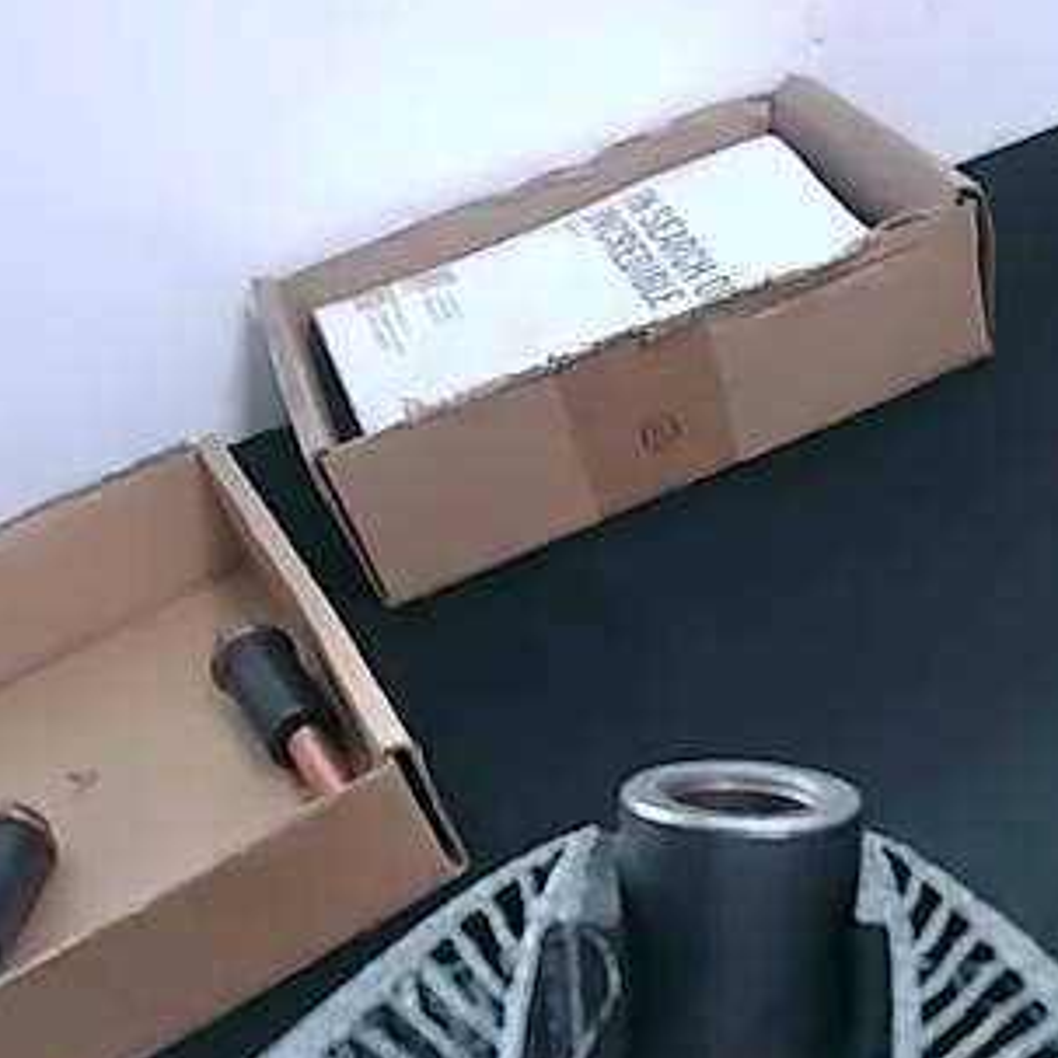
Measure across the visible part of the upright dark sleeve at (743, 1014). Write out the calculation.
True span ≈ 1.9 cm
Opposite edges: (626, 1014), (857, 1014)
Span in the image = 857 − 626 = 231 px
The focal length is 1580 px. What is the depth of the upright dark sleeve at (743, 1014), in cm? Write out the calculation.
Distance from the camera = focal length × true span / span in the image = 1580 × 1.9 / 231 = 13.0 cm
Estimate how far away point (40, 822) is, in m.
0.367
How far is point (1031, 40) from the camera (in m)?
0.537
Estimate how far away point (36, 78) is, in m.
0.427
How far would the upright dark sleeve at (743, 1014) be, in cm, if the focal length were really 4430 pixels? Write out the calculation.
Distance from the camera = focal length × true span / span in the image = 4430 × 1.9 / 231 = 36.4 cm
